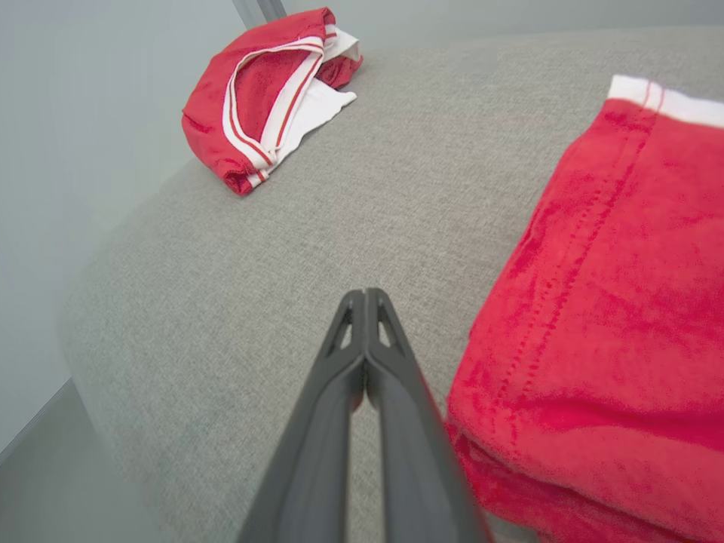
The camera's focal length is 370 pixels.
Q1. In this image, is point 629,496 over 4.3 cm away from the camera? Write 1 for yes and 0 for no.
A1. 1

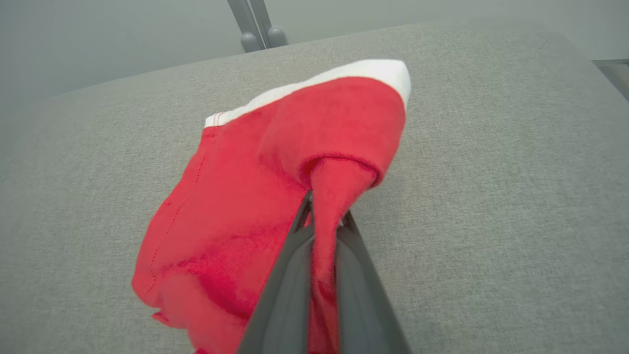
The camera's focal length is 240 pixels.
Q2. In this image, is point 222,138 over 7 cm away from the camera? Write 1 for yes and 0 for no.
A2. 1

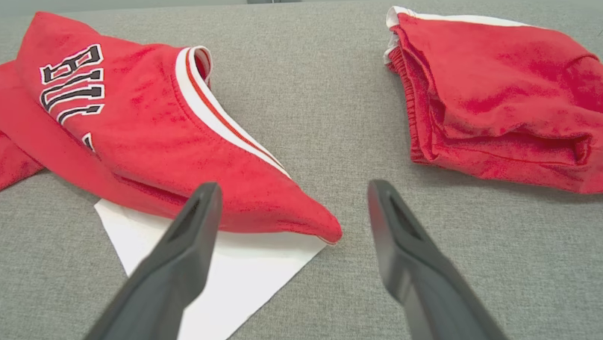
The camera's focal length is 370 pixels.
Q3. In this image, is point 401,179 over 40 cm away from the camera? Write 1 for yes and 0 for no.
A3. 0

